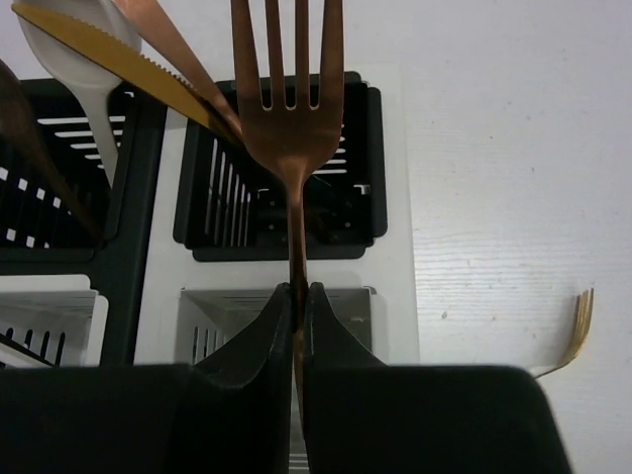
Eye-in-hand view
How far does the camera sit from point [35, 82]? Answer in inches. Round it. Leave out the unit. 7
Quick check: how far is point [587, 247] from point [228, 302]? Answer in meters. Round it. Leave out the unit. 0.25
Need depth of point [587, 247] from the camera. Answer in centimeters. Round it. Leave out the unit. 27
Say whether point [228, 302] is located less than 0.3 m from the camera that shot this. Yes.
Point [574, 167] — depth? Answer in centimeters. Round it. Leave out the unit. 29
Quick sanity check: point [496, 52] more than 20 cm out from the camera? Yes.
